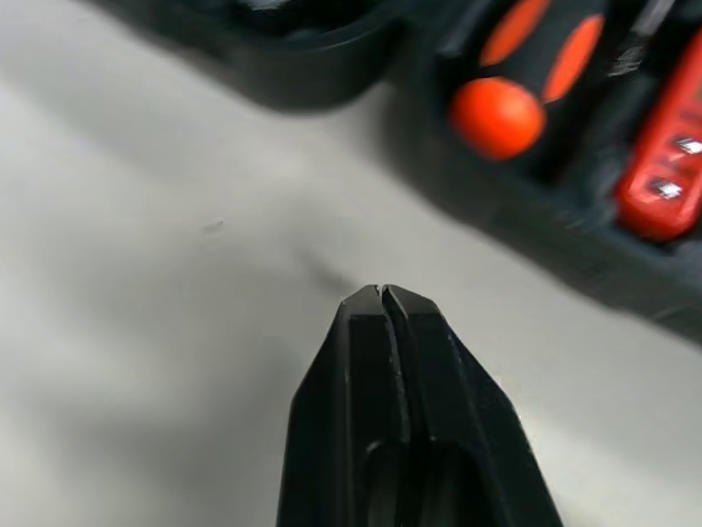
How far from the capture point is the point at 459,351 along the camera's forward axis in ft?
0.24

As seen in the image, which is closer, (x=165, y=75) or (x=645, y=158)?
(x=645, y=158)

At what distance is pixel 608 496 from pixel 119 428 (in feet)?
0.34

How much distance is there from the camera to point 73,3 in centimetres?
14.3

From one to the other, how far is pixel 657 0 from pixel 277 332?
5.11 inches

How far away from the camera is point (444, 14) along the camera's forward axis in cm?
12.1

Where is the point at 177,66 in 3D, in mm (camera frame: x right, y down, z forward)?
(-48, -55, 136)

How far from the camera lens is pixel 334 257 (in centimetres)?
11.8

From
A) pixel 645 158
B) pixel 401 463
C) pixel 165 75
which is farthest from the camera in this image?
pixel 165 75

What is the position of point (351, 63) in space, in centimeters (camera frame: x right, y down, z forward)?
(0.0, -5.0, 12.4)

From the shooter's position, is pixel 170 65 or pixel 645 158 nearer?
pixel 645 158

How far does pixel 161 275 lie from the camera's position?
11.8 cm

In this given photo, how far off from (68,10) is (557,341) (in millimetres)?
162

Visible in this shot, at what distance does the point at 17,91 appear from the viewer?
0.439 ft

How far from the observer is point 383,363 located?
6.7cm

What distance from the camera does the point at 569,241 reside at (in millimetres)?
107

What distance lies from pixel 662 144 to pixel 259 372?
0.10m

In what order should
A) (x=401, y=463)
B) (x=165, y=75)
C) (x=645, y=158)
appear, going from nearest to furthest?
(x=401, y=463), (x=645, y=158), (x=165, y=75)

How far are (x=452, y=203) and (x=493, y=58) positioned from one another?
0.119 feet

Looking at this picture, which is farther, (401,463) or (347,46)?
(347,46)

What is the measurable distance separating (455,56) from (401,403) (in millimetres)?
91

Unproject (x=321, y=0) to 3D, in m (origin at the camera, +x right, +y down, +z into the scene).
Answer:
(-0.007, -0.067, 0.126)

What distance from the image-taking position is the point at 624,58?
4.93 inches
